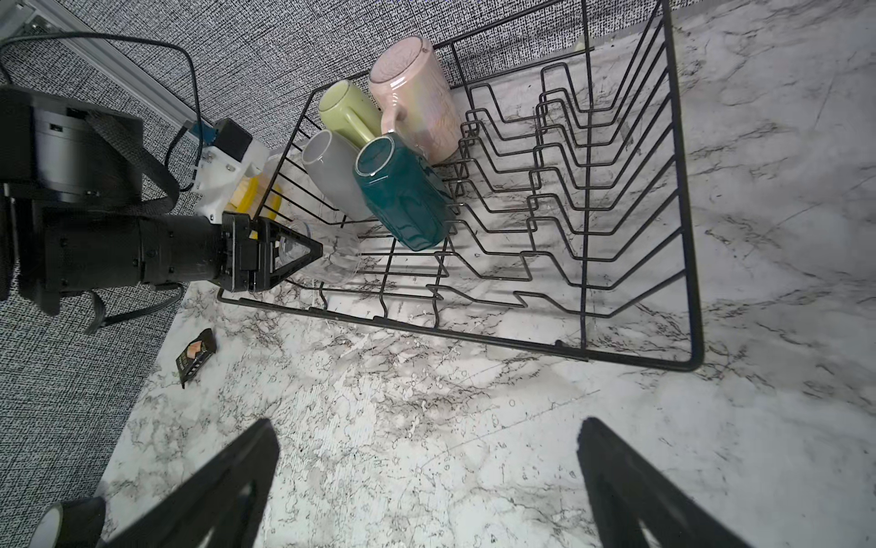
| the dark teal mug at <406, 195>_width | 2.9 inches. |
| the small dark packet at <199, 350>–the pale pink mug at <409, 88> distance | 20.9 inches. |
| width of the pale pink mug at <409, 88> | 3.3 inches. |
